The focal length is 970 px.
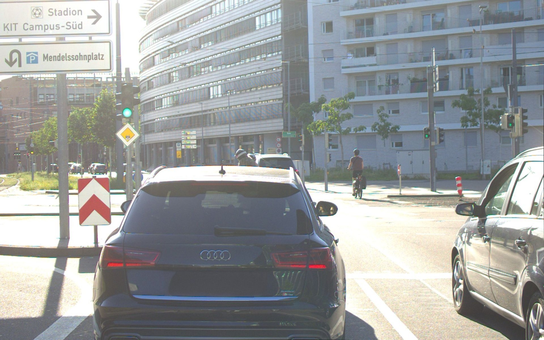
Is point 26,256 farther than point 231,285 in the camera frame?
Yes

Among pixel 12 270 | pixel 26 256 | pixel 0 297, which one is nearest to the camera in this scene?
pixel 0 297

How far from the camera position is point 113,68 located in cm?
1647

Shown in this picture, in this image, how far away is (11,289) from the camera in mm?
11240

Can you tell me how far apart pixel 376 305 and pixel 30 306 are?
11.7 ft

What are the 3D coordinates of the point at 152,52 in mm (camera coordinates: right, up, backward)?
(-2022, 1942, -16683)

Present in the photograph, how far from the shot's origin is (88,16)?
16.5 metres

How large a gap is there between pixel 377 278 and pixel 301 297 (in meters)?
5.98

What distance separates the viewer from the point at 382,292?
36.4ft

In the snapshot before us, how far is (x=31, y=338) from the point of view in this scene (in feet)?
27.1

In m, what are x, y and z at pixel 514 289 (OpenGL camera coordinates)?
(1.85, -0.93, -7.33)

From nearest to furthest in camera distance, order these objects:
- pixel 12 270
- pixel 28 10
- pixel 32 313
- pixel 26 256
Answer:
pixel 32 313 < pixel 12 270 < pixel 26 256 < pixel 28 10

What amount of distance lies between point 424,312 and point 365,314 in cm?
66

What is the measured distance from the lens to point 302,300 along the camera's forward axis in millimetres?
6353

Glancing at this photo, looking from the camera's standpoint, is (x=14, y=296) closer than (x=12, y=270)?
Yes

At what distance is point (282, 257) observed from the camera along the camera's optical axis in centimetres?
642

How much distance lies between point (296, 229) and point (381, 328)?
8.37 feet

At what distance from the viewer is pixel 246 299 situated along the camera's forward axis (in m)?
6.38

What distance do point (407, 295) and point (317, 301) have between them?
4.63 m

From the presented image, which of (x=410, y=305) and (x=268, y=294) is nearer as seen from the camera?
(x=268, y=294)

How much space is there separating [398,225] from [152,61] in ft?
22.1

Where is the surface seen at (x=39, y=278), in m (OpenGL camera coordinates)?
(-2.89, -1.40, -12.15)

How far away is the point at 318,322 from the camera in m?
6.20
